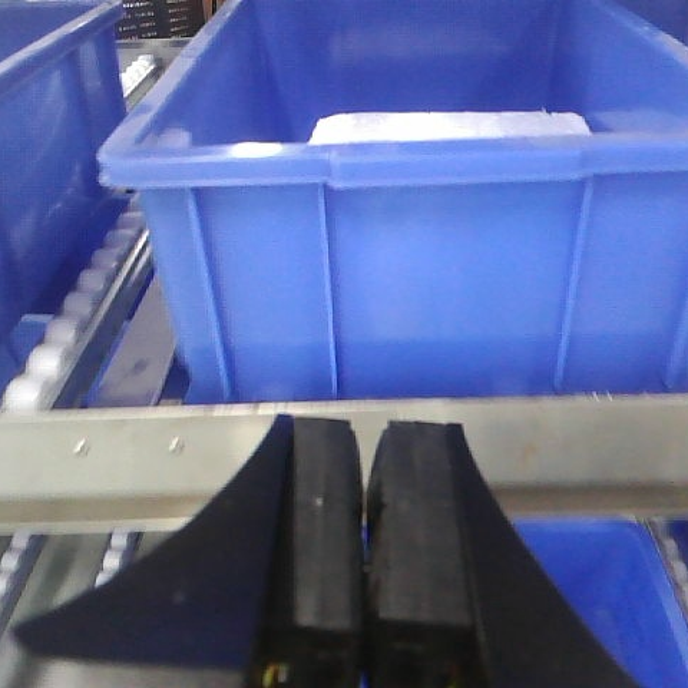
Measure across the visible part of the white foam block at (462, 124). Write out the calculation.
Actual size: about 24.3 cm
Edges: (314, 129), (583, 120)
Size in pixels = sqrt((583 - 314)^2 + (129 - 120)^2) = 269 px
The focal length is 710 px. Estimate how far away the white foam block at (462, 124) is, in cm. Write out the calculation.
Depth = focal length * actual size / size in pixels = 710 * 24.3 / 269 = 64.1 cm
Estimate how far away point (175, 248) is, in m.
0.390
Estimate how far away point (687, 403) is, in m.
0.374
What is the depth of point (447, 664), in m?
0.076
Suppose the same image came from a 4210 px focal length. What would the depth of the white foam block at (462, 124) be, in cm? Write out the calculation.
Depth = focal length * actual size / size in pixels = 4210 * 24.3 / 269 = 380.3 cm
